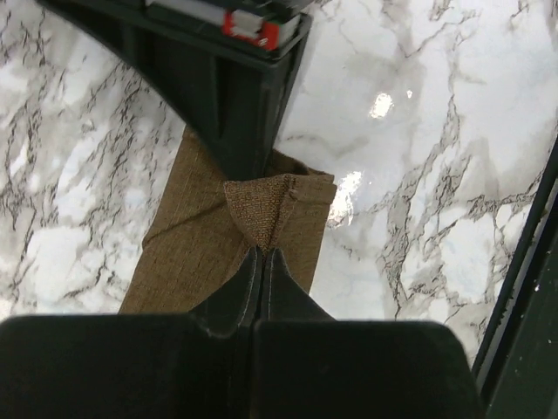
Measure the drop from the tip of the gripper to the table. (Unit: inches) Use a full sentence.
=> To bring its tips level with the table, the hand must descend 2.1 inches.
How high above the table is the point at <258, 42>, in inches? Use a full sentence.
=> Measured up from the table, the point at <258, 42> is at 3.5 inches.
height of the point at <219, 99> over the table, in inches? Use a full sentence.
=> Measured up from the table, the point at <219, 99> is at 2.2 inches.
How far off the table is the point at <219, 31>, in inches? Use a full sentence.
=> Measured up from the table, the point at <219, 31> is at 3.3 inches.
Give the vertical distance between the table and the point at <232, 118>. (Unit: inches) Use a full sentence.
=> Measured up from the table, the point at <232, 118> is at 1.9 inches.
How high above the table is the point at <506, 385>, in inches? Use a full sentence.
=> Relative to the table, the height of the point at <506, 385> is 0.0 inches.
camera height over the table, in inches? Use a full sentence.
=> The lens's height over the table is 8.0 inches.
